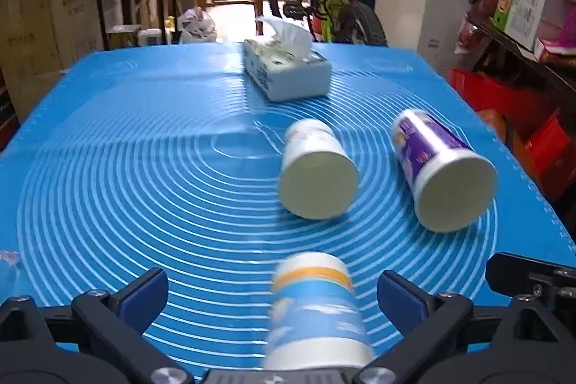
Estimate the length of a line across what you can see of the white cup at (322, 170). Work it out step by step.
Actual size ~ 6.1 cm
Edge pixels: (281, 165), (358, 175)
Apparent size = sqrt((358 - 281)**2 + (175 - 165)**2) = 78 px
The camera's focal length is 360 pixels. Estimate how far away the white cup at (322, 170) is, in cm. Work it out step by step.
Depth = focal length * actual size / apparent size = 360 * 6.1 / 78 = 28.2 cm
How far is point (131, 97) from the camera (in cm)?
45.7
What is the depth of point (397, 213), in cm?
31.0
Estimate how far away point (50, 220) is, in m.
0.285
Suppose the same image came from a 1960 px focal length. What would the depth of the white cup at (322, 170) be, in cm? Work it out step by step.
Depth = focal length * actual size / apparent size = 1960 * 6.1 / 78 = 153.3 cm
